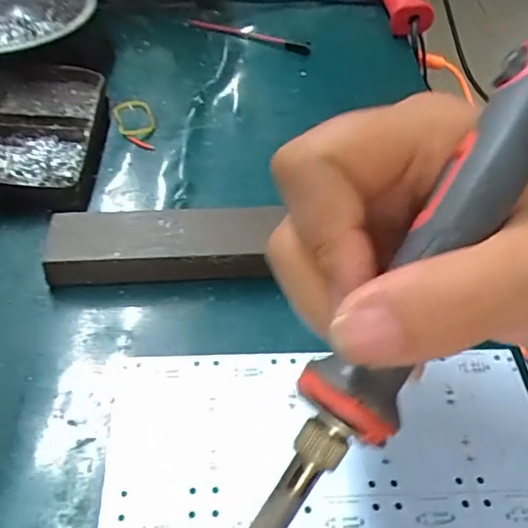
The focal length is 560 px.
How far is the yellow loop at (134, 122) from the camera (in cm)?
35.6
